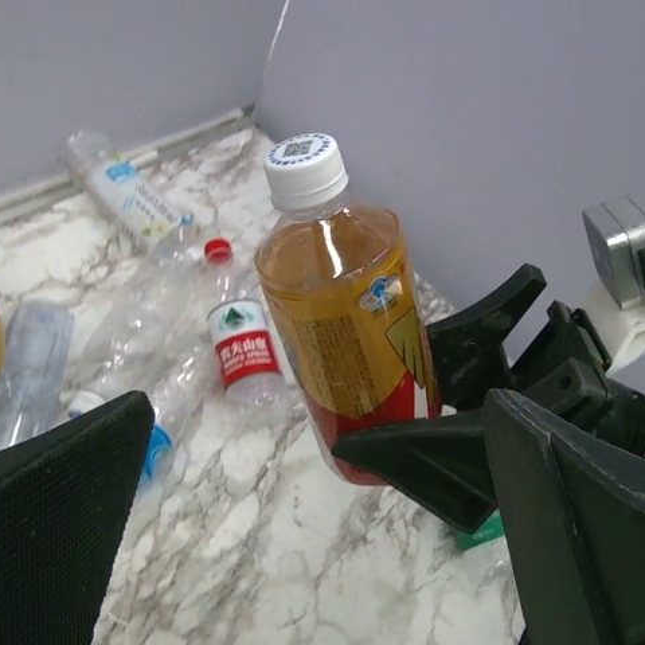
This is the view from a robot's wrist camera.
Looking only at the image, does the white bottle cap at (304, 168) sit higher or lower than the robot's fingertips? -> The white bottle cap at (304, 168) is higher in the image.
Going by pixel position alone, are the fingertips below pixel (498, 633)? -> No.
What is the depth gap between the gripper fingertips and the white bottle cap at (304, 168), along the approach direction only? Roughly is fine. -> The white bottle cap at (304, 168) lies ahead of the gripper tips, along the gripper axis, by 4 inches.
